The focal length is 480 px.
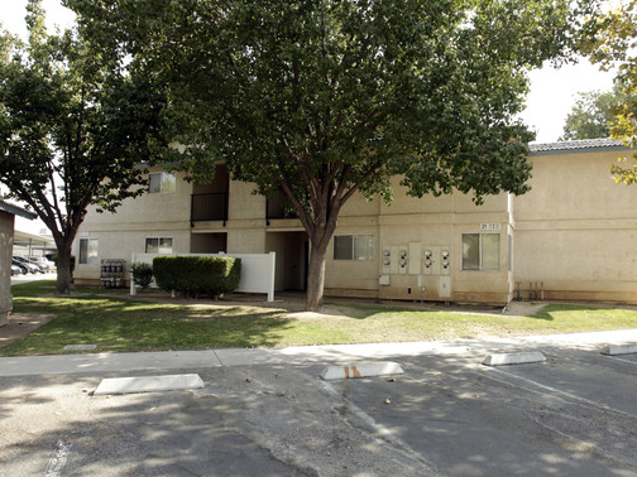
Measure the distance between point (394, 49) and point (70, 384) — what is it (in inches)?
374

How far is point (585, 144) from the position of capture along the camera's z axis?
1838 cm

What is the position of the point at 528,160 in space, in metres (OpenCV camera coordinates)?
(8.48, -3.13, 18.83)

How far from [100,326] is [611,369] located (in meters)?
10.8

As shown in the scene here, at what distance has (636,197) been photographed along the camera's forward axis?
17699 mm

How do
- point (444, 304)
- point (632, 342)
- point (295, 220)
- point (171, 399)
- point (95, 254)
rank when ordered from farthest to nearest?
point (95, 254) → point (295, 220) → point (444, 304) → point (632, 342) → point (171, 399)

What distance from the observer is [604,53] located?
1049 cm

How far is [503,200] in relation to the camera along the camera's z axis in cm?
1689

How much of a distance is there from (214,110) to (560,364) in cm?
1008

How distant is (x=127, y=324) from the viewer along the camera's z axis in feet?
38.9

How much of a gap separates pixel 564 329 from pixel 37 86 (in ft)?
57.0

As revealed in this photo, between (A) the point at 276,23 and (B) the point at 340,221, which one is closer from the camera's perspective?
(A) the point at 276,23

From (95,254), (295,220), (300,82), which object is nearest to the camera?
(300,82)

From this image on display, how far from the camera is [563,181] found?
18773 mm

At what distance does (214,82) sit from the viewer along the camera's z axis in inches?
511

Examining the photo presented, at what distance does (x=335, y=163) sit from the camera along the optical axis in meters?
14.3

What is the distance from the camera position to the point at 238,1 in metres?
11.0

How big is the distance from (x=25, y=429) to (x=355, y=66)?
33.1ft

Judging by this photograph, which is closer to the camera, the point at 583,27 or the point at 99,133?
the point at 583,27

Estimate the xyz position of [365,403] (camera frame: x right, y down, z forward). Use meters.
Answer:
(0.58, 2.00, 5.82)

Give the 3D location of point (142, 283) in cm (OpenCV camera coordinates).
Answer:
(-701, 179, 1993)

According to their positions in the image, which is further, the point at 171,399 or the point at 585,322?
the point at 585,322

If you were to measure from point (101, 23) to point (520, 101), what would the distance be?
423 inches
